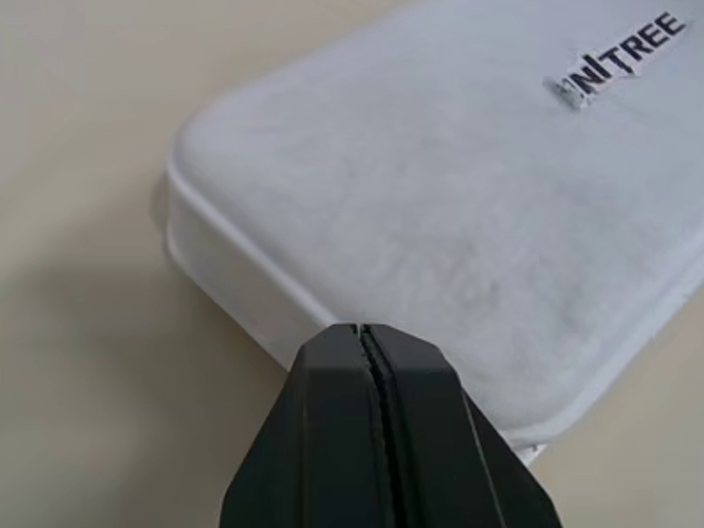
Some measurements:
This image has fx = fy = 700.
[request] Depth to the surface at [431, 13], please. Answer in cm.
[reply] Depth: 15.2 centimeters.
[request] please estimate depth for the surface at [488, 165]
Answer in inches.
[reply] Roughly 5.0 inches from the viewpoint.
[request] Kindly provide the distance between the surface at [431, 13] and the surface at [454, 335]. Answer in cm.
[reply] Around 8.0 centimeters, point to point.
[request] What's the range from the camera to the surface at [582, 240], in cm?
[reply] Estimated at 12.0 centimeters.
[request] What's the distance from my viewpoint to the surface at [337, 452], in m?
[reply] About 0.064 meters from the camera.
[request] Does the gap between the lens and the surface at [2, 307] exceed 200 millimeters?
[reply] no
